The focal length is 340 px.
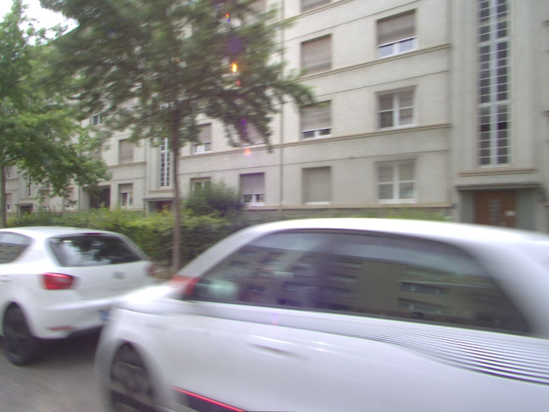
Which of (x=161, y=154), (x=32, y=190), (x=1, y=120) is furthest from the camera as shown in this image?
(x=32, y=190)

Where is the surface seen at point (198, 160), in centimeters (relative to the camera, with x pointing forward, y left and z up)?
(1961, 446, 259)

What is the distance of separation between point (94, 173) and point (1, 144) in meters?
4.40

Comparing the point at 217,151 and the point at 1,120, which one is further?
the point at 217,151

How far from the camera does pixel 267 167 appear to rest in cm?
1734

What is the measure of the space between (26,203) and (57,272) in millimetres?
32476

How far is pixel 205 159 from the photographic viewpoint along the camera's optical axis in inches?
764

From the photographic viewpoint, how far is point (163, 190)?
2103 cm

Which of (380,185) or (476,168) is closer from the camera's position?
(476,168)

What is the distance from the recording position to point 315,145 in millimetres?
16112

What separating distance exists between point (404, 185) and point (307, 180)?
4381 mm

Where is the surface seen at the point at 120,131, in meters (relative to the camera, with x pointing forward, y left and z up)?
(9.70, 4.51, 2.10)

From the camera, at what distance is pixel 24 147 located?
42.8 ft

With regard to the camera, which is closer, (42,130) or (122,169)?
(42,130)

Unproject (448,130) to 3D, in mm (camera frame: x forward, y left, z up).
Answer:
(13478, -6707, 2783)

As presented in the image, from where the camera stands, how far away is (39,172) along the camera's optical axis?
16.6 m

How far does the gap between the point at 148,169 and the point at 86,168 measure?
6.05 meters

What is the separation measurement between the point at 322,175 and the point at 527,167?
301 inches

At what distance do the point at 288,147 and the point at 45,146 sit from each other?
10.8m

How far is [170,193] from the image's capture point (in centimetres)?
2084

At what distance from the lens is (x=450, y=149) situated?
44.4 feet

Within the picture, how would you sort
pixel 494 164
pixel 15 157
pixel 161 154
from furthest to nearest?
pixel 161 154 > pixel 15 157 > pixel 494 164

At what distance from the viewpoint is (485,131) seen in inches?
597
